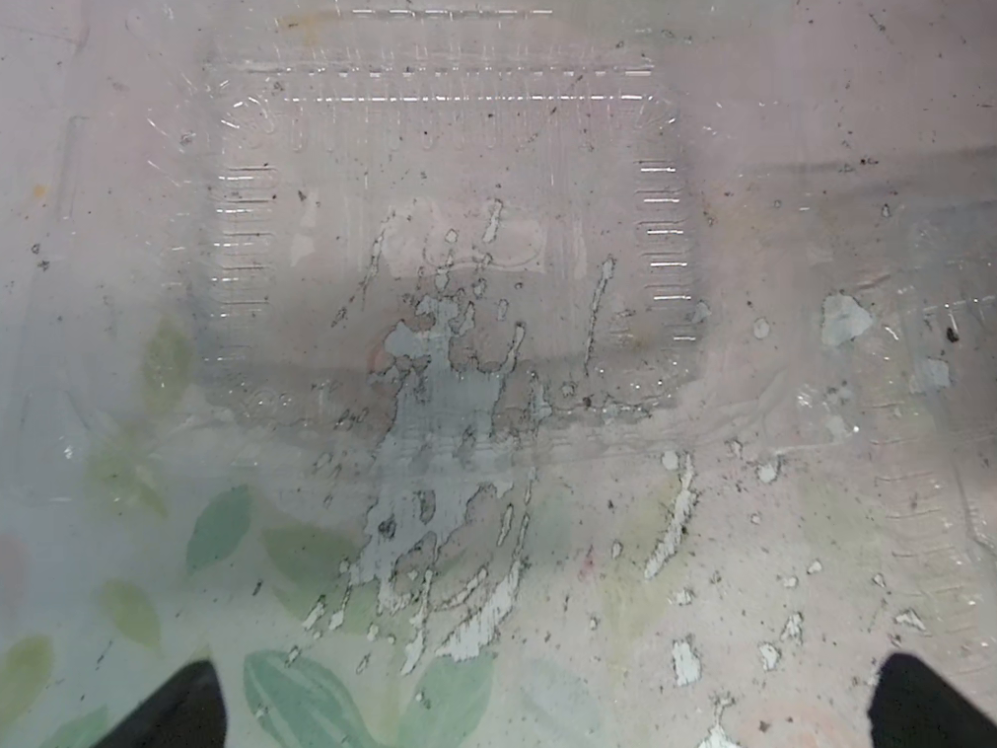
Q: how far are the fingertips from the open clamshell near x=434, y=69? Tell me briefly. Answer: Roughly 21.2 cm.
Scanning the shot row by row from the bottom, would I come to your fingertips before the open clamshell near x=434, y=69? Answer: Yes.
